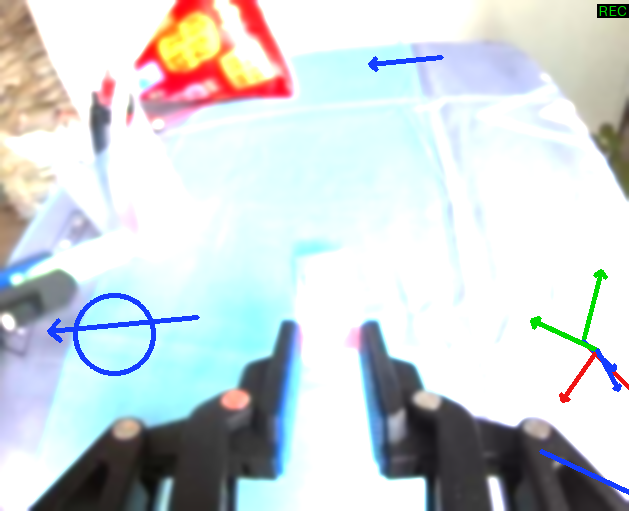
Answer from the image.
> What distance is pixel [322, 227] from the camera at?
About 0.241 metres
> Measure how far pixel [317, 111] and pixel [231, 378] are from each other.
About 0.256 metres
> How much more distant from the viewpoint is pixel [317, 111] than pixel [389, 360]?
About 0.236 metres
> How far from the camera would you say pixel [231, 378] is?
About 0.185 metres
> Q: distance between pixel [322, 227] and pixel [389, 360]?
About 0.154 metres
